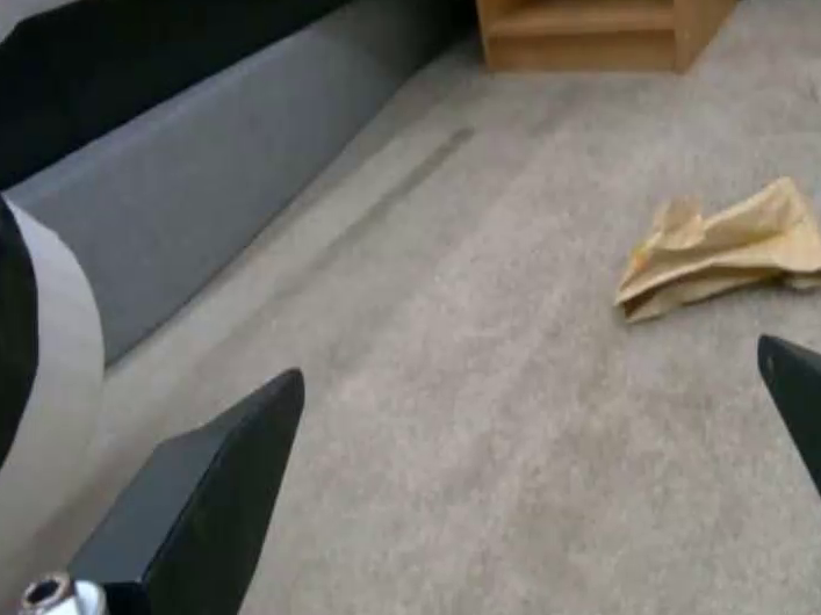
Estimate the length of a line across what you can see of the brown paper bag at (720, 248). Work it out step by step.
True size ≈ 16.9 cm
Edge pixels: (629, 268), (819, 228)
Apparent size = sqrt((819 - 629)^2 + (268 - 228)^2) = 194 px
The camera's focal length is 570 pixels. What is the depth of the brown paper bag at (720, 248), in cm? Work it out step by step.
Depth = focal length * true size / apparent size = 570 * 16.9 / 194 = 49.7 cm
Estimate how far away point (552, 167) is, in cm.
80.7
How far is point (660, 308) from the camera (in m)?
0.535
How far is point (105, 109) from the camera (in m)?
0.699
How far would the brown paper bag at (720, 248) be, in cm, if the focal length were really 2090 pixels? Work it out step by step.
Depth = focal length * true size / apparent size = 2090 * 16.9 / 194 = 182.1 cm
